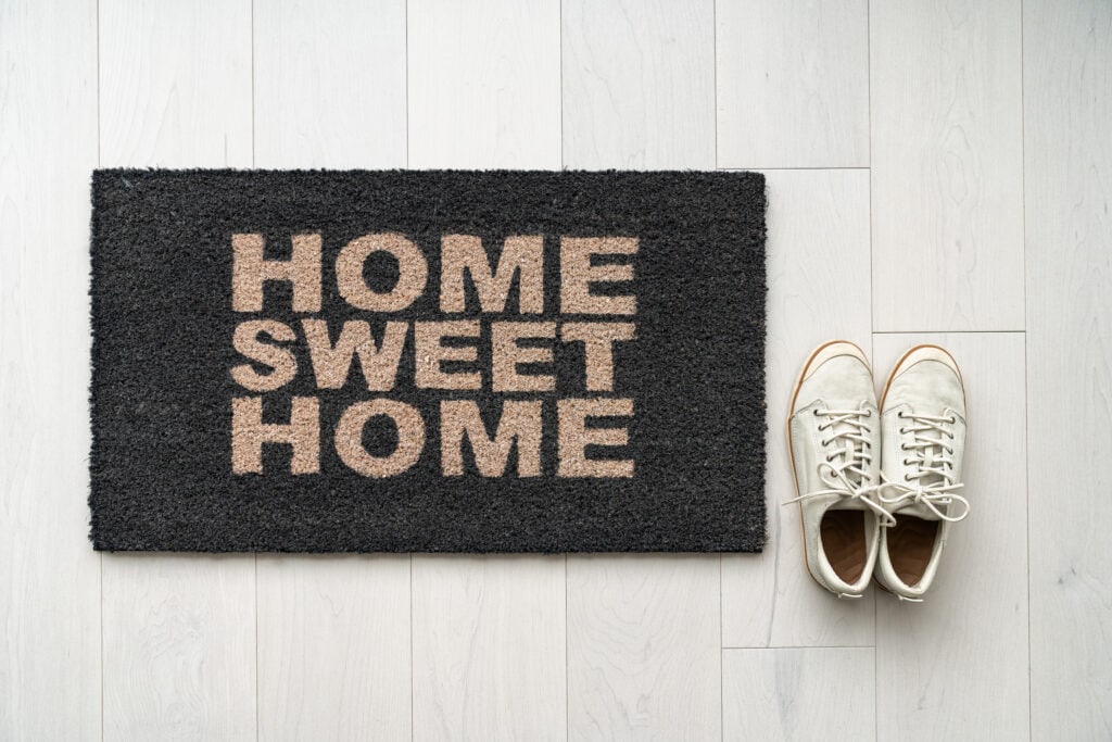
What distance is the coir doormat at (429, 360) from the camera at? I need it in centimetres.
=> 91.4 cm
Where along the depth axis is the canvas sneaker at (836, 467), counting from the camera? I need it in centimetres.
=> 89.6 cm
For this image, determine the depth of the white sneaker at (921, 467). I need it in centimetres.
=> 89.9 cm
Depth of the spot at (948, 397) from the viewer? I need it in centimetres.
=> 91.0 cm
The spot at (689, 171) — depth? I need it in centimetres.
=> 92.5 cm
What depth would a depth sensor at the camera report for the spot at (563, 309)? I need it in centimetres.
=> 91.4 cm
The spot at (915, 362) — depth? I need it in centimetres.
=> 91.3 cm
